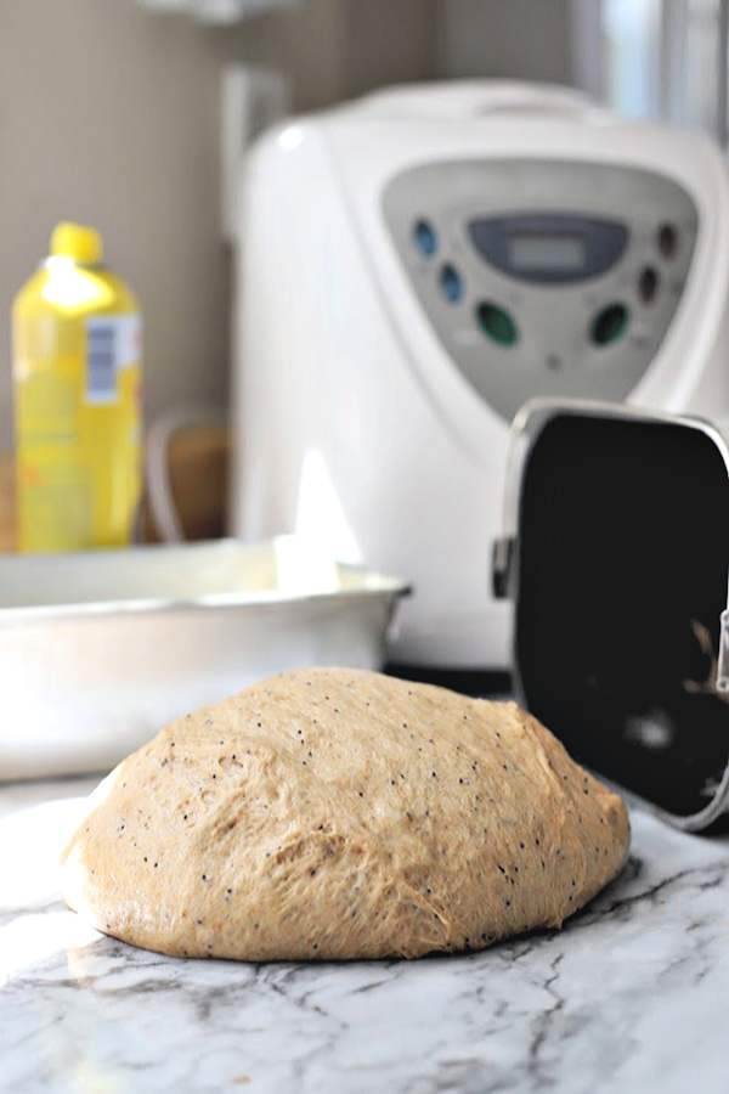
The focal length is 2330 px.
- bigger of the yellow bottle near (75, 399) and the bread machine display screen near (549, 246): the yellow bottle
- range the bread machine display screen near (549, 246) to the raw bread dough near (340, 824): 1.6 feet
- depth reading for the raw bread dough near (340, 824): 3.2 feet
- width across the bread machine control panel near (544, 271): 0.6 feet
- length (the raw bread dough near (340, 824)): 0.8 feet
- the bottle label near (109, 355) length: 0.2 feet
